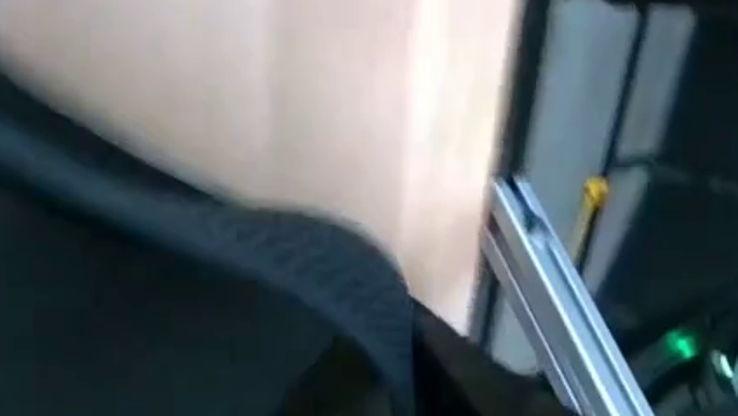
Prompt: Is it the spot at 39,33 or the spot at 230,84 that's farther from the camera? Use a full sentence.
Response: As for the spot at 39,33 and the spot at 230,84, the farther away is the spot at 230,84.

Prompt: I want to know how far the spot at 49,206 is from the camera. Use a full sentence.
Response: The camera sees the spot at 49,206 at a depth of 10.4 cm.

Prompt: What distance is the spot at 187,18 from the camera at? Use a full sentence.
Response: Along the camera's viewing axis, the spot at 187,18 is 11.2 cm out.

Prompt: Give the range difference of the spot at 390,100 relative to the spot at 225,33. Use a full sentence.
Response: How much farther the spot at 390,100 is than the spot at 225,33 from the camera: 3.4 cm.

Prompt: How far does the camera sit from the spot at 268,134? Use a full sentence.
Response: The camera sees the spot at 268,134 at a depth of 13.1 cm.

